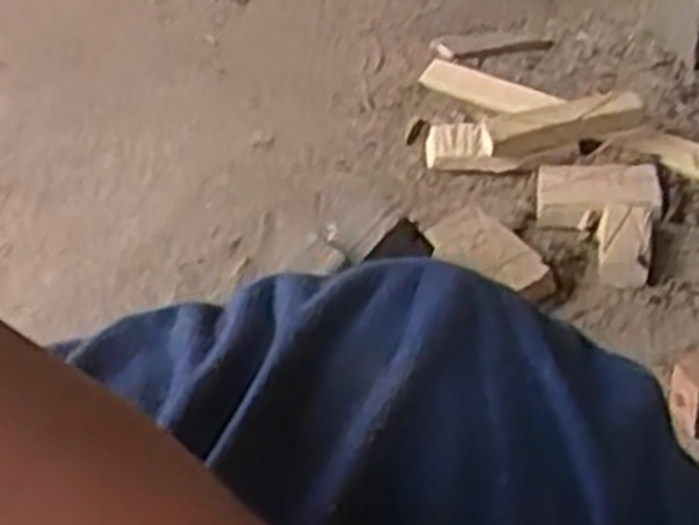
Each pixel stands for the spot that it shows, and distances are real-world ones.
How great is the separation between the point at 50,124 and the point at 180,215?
0.215m

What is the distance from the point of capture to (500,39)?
3.543ft

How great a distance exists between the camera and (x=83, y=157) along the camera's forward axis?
3.266ft

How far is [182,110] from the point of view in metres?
1.019

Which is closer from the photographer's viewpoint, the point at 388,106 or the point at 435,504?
the point at 435,504

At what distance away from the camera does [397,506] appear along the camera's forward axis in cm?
32.2

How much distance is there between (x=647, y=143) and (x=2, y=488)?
2.578 ft

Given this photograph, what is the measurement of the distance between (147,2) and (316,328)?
1.016 meters

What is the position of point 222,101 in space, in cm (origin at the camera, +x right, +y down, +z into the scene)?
(-11.3, -14.4, 103.0)

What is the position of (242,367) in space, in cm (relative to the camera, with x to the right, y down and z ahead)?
(-3.1, 3.0, 33.3)

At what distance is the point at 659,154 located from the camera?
897 mm

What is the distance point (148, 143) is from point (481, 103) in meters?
0.287

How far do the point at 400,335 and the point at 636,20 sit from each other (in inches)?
30.18

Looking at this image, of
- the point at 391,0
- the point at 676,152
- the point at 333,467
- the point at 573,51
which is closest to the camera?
the point at 333,467

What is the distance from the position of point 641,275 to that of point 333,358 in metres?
0.505

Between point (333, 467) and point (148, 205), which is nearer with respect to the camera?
point (333, 467)

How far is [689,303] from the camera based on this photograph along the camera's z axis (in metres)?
0.775

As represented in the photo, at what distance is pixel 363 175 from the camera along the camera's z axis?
941mm

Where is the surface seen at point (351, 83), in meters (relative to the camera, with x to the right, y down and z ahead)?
(0.002, -0.163, 1.042)

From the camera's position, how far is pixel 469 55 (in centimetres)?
103.1

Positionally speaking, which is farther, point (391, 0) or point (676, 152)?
point (391, 0)

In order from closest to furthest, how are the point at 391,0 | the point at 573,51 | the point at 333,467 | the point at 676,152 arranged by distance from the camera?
1. the point at 333,467
2. the point at 676,152
3. the point at 573,51
4. the point at 391,0

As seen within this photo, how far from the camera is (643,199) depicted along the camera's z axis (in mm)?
835
